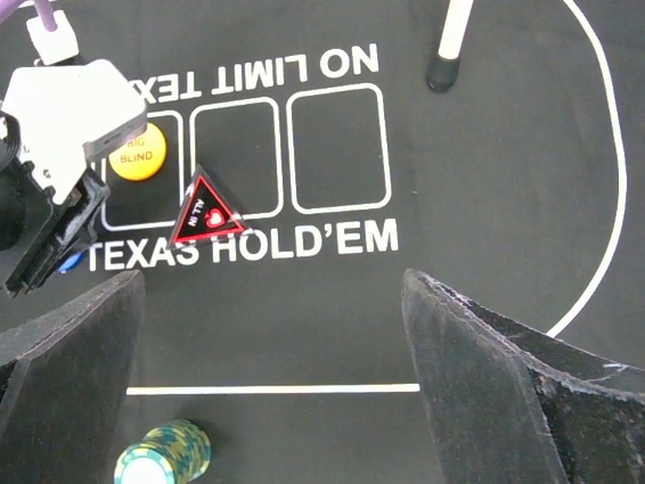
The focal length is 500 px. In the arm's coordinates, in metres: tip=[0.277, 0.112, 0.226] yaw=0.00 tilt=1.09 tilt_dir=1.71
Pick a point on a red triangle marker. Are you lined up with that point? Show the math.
Red triangle marker: pixel (210, 220)
Going straight down, the gripper lands at: (347, 334)
Offset right in the picture ≈ -0.098 m
Offset up in the picture ≈ 0.084 m
Picture right, in the arm's axes = (cos(yaw), sin(yaw)) = (cos(0.00), sin(0.00)) = (1.000, 0.000)
Picture up, in the arm's axes = (-sin(yaw), cos(yaw)) = (0.000, 1.000)
Move = offset right × picture right + offset up × picture up = -0.098 × (1.000, 0.000) + 0.084 × (0.000, 1.000) = (-0.098, 0.084) m
Goal = tip + move = (0.277, 0.112) + (-0.098, 0.084) = (0.179, 0.196) m
Distance to move = √((-0.098)² + 0.084²) = 0.129 m
Lined up (within 0.02 m)? 0.129 ≥ 0.02, so no
